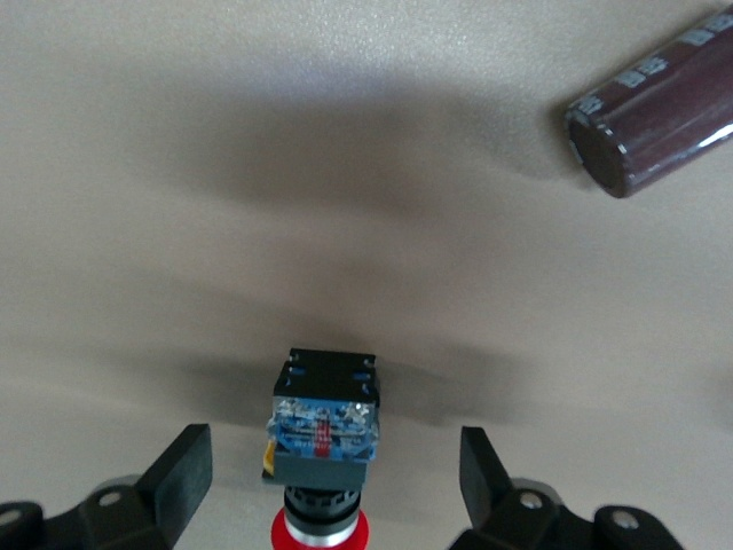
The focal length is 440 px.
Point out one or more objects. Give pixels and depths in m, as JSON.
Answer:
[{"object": "red button", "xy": [323, 440], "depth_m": 0.145}]

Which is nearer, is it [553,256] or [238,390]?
[553,256]

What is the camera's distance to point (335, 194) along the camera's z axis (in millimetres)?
141

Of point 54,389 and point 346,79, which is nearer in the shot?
point 346,79

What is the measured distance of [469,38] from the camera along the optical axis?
123mm

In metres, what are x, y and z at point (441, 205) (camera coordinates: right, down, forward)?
(0.023, -0.023, 0.142)

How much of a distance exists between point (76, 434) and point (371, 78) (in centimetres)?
18.3

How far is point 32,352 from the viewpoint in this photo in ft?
0.551

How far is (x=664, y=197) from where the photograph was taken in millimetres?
139

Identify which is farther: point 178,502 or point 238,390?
point 238,390

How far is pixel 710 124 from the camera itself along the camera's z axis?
0.108 metres

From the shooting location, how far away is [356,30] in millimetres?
123

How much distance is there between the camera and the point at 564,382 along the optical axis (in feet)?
0.547

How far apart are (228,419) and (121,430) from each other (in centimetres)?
4.6

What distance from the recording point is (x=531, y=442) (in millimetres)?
179

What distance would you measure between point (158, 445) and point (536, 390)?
15.5 centimetres

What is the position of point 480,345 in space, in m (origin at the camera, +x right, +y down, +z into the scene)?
(0.040, 0.025, 0.162)

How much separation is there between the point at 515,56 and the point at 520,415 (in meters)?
0.128
